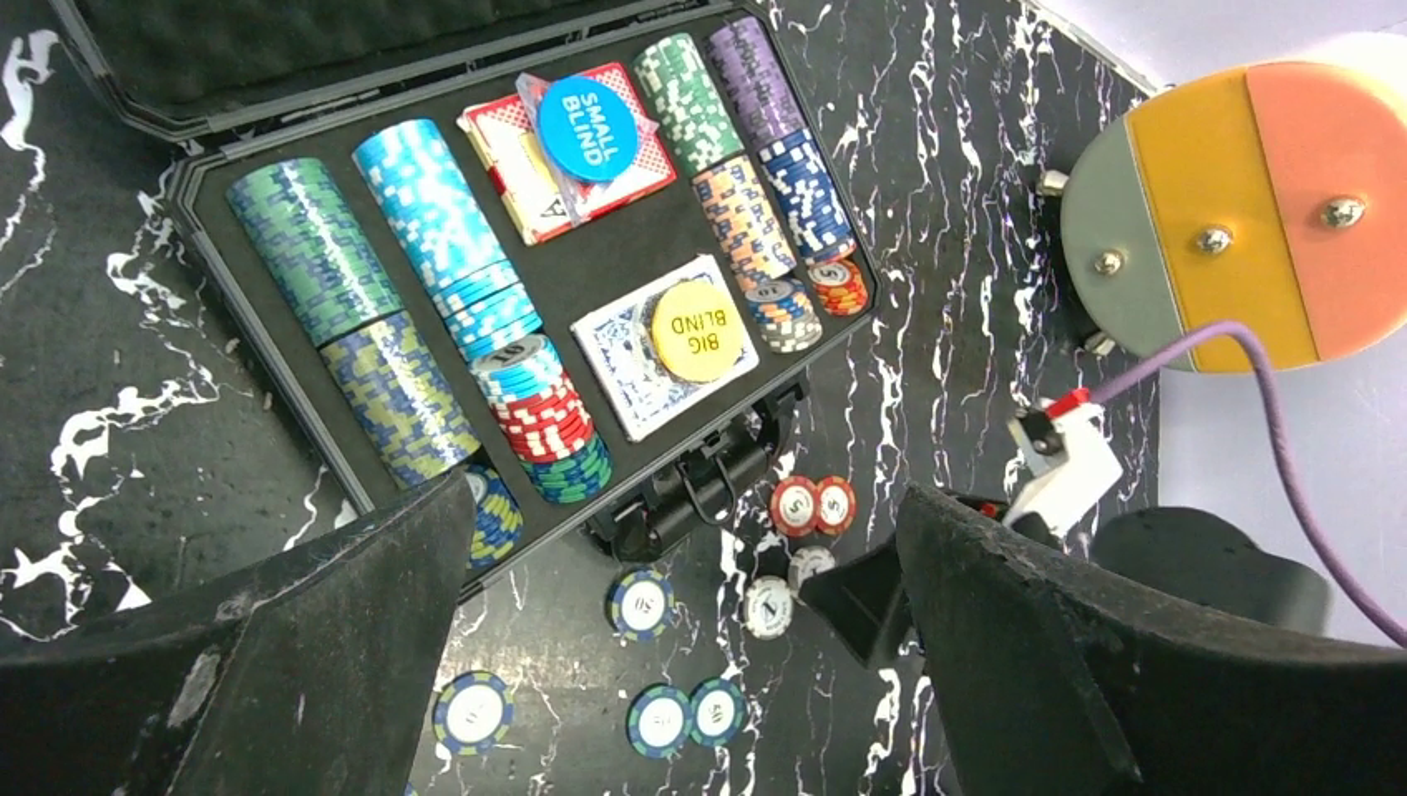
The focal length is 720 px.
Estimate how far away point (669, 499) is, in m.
0.41
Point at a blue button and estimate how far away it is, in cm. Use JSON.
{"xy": [594, 123], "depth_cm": 33.4}
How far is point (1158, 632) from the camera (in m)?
0.07
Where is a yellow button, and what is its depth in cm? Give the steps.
Location: (694, 329)
Endpoints: (667, 288), (721, 376)
Span in pixels = sqrt((721 - 667)**2 + (376 - 288)**2) = 103 px
Physical span ~ 5.1 cm
Depth = focal length * physical span / span in pixels = 720 * 5.1 / 103 = 35.7 cm
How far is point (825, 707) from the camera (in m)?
0.48
